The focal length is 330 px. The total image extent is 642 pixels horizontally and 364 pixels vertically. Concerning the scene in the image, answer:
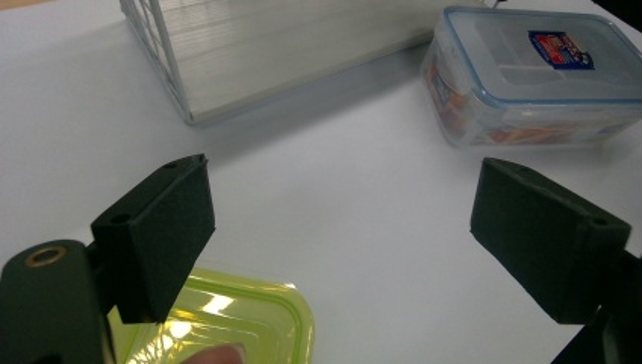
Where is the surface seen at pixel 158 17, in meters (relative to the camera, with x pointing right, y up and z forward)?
(-0.104, 0.106, 0.210)

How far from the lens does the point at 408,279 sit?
234 mm

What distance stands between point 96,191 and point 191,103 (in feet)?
0.317

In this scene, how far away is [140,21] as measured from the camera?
28.5cm

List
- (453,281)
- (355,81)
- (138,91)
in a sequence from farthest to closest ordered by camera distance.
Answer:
1. (355,81)
2. (138,91)
3. (453,281)

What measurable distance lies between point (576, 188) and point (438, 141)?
13.5 centimetres

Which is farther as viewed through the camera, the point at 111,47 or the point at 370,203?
the point at 111,47

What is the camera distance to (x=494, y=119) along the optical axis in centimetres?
25.3

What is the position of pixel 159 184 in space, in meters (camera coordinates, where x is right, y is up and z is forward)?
(-0.040, -0.001, 0.081)

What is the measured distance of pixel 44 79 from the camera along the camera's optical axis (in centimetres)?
27.2

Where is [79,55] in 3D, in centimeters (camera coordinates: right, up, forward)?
(-21.5, 11.3, 29.1)

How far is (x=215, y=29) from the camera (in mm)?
318

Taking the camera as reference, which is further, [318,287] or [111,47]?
[111,47]

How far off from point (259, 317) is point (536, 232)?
0.171 m

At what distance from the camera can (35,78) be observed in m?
0.271

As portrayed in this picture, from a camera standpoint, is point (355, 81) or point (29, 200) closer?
point (29, 200)

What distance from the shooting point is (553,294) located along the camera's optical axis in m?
0.075

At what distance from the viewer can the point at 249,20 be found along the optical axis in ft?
1.091

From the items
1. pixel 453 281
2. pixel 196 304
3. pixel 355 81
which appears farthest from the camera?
pixel 355 81

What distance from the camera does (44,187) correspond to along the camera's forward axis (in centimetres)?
22.6

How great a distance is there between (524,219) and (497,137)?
0.771 ft

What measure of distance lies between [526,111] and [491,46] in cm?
7.0

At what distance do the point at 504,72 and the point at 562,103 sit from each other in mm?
49
